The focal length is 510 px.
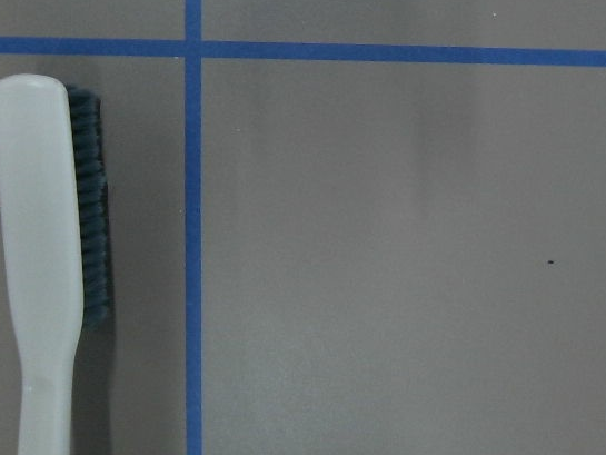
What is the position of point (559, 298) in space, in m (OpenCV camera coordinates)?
(0.170, 0.047, 0.335)

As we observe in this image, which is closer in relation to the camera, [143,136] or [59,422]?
[59,422]

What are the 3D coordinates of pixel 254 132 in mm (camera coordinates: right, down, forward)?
(-31, -59, 323)

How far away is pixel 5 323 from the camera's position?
33.1cm

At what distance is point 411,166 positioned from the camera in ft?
1.070

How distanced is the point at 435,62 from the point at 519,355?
7.84 inches

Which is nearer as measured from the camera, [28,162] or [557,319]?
[28,162]

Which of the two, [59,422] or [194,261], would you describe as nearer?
[59,422]

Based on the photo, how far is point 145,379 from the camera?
1.099 feet

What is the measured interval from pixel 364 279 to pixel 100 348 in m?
0.174

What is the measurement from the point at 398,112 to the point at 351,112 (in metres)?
0.030

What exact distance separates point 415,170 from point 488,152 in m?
0.049

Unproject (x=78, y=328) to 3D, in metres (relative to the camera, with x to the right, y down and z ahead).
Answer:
(-0.120, 0.054, 0.280)

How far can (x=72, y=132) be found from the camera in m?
0.301

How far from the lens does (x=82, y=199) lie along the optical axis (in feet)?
1.017

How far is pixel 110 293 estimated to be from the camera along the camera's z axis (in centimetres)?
33.0

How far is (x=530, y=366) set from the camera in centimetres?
33.8

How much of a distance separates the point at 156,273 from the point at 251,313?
6.6 centimetres

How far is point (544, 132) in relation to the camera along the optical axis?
12.82 inches

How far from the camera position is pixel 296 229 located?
32.9cm

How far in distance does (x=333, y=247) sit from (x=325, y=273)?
17mm
